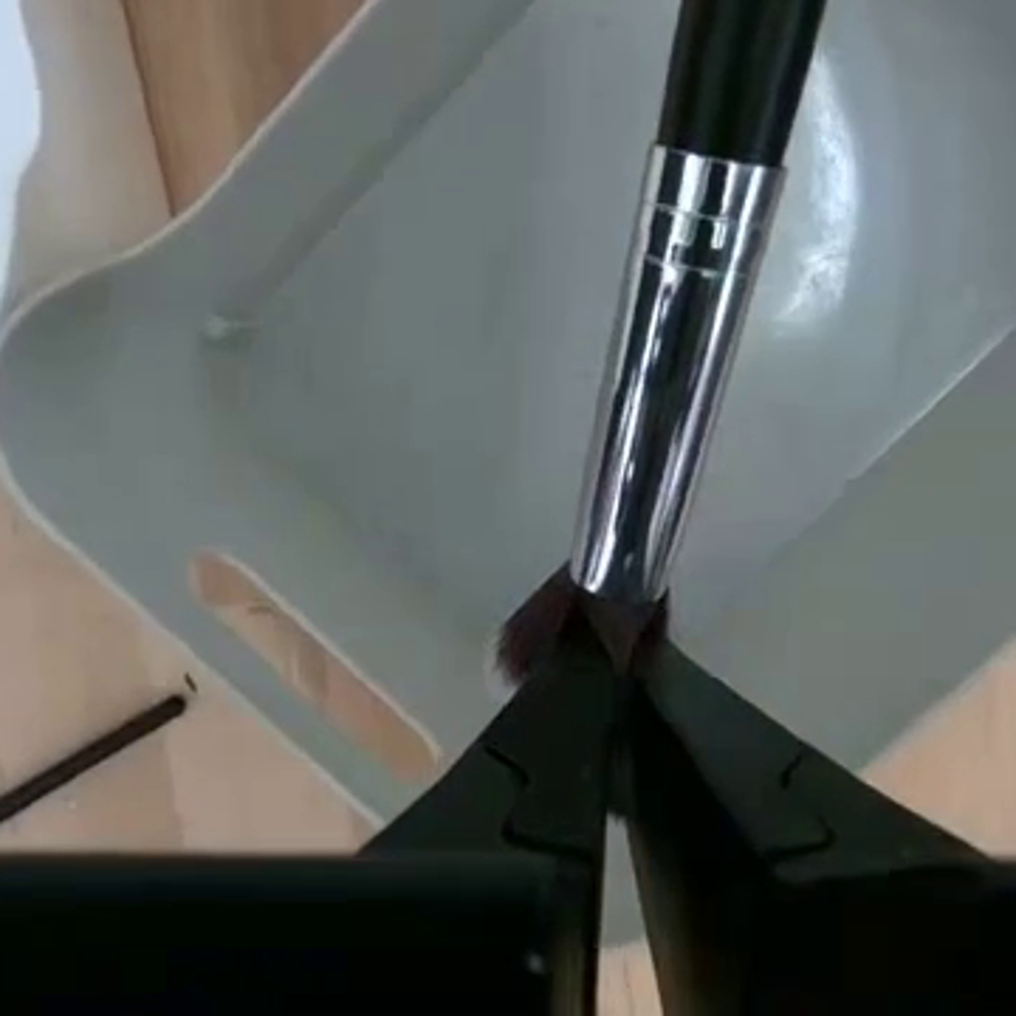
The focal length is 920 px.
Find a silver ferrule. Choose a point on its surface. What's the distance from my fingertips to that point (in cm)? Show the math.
Where the fingertips would meet: at (617, 670), depth ≈ 10.9 cm
Silver ferrule: at (706, 196), depth ≈ 8.4 cm
Ahead = object depth - fingertip depth = 8.4 - 10.9 = -2.5 cm
Right of the fingertips ≈ 0.6 cm
Down from the fingertips ≈ -4.8 cm
Distance = √(ahead² + right² + down²) = √((-2.5)² + 0.6² + (-4.8)²) = 5.4 cm
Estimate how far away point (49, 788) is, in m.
0.231
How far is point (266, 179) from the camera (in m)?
0.158
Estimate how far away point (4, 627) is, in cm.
22.5
